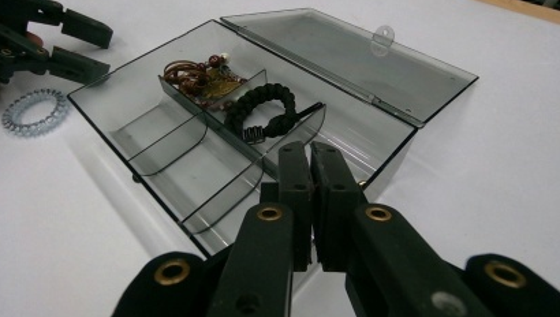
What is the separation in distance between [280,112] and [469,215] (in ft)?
0.47

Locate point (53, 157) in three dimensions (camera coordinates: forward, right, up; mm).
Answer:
(220, -168, 1)

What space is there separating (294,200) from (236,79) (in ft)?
0.61

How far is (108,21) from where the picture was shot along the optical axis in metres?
0.34

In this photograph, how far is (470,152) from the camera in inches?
7.96

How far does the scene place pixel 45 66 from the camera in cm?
23.0

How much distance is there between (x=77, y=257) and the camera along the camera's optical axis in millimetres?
174

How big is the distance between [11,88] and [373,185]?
326mm

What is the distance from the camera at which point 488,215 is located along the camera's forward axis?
0.574 feet

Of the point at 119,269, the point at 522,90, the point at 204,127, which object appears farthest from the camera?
the point at 522,90

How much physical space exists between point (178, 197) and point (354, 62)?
0.620 ft

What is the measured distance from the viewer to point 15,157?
223mm

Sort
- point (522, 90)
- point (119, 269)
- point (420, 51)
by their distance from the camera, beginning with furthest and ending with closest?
point (420, 51), point (522, 90), point (119, 269)

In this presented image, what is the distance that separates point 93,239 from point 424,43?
0.31 m

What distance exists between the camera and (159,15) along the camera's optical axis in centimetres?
33.6

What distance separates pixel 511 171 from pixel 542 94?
0.09 metres

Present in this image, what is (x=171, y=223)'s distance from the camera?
18.3cm

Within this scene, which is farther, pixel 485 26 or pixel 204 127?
pixel 485 26

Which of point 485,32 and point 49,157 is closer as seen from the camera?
point 49,157

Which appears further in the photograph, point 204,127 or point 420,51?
point 420,51

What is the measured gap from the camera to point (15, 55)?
0.21 metres

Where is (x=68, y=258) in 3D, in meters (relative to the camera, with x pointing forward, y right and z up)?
(0.174, -0.124, -0.059)

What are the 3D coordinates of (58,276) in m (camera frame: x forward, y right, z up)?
(0.168, -0.126, -0.067)
